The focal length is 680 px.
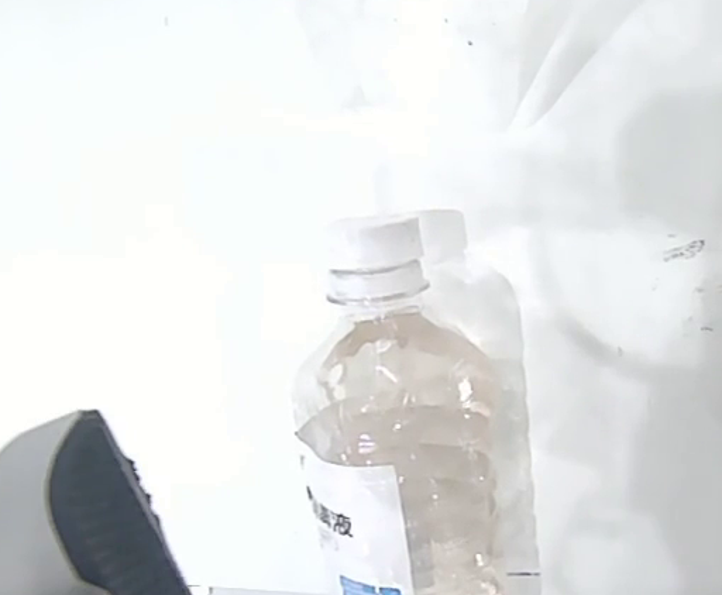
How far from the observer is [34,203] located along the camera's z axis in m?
0.292

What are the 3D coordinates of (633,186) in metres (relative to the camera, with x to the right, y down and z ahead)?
(0.086, -0.036, 0.214)

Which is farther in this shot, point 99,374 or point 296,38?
point 99,374

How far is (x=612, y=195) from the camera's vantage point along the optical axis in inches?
8.55

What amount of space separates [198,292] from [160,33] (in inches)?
3.49

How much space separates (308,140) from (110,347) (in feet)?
0.406

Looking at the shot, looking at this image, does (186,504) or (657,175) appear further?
(186,504)

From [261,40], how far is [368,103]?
4.1 cm

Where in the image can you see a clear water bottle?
(409,391)

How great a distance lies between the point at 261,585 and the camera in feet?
1.004

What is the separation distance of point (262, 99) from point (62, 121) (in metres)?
0.081

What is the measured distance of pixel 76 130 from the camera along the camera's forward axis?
0.277m

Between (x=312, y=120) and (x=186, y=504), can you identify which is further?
(x=186, y=504)

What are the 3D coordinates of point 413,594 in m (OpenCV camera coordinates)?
(0.016, 0.094, 0.204)

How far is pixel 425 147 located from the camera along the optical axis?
0.235 metres

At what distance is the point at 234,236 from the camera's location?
0.266m

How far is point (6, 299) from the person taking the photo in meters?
0.309

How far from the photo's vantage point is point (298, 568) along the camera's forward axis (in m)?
0.297
